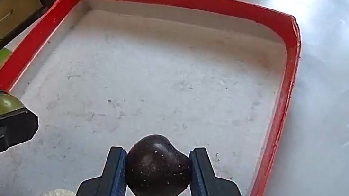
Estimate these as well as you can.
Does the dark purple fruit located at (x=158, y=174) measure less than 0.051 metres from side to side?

yes

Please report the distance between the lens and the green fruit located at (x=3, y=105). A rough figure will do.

The camera is 16 centimetres from the green fruit located at (x=3, y=105).

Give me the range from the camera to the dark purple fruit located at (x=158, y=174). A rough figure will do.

Around 11 centimetres.

